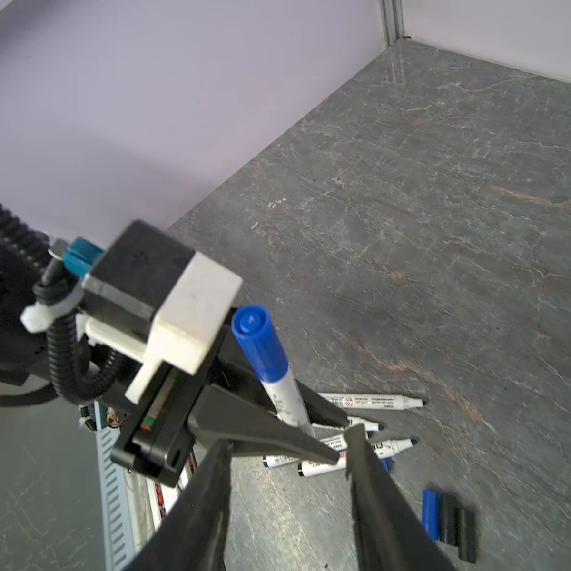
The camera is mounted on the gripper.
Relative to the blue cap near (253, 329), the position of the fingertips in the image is lower.
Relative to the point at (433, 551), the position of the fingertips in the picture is higher.
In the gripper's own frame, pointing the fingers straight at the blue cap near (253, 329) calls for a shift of 0.010 m left and 0.026 m up.
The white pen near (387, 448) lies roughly 0.268 m from the fingertips.
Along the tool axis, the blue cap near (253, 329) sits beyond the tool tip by 0.023 m.
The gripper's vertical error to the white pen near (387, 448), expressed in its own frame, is 0.200 m down.
